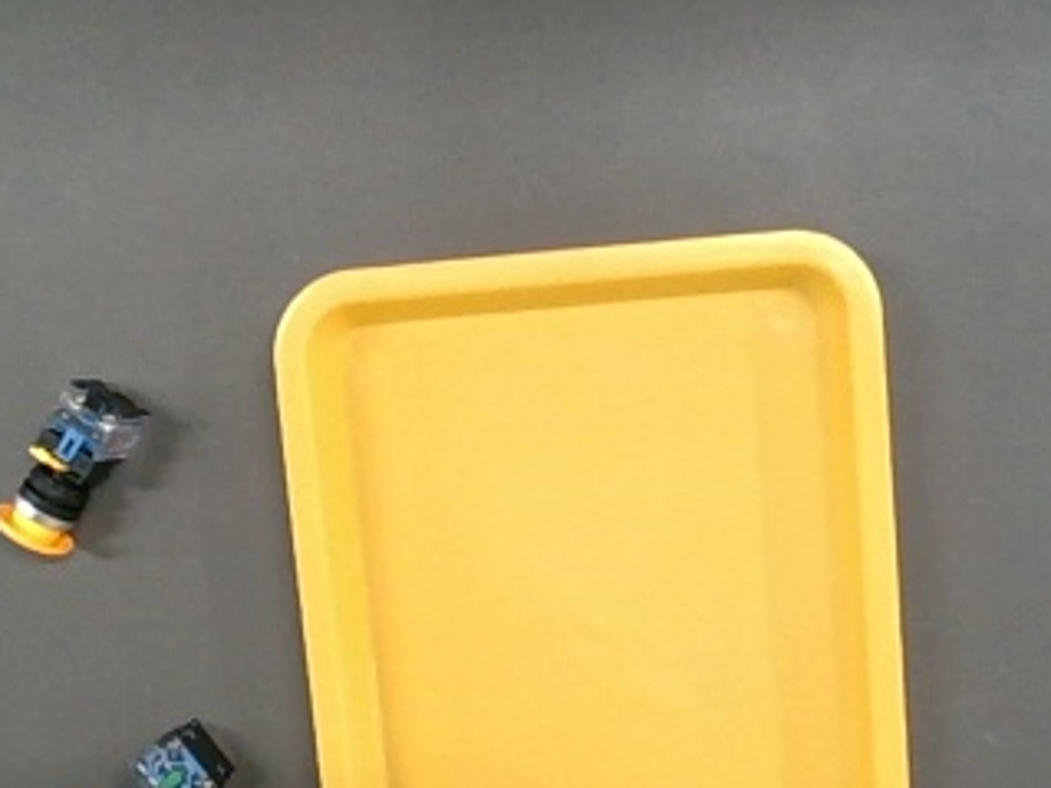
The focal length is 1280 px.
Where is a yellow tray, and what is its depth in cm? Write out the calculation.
Pixel: (597, 598)
Edge pixels: (303, 638), (901, 596)
Size in pixels = √((901 − 303)² + (638 − 596)²) = 599 px
Real size ≈ 26.9 cm
Depth = focal length × real size ÷ size in pixels = 1280 × 26.9 ÷ 599 = 57.5 cm
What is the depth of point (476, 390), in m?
0.589
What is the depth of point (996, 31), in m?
0.559
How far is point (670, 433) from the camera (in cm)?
58.6
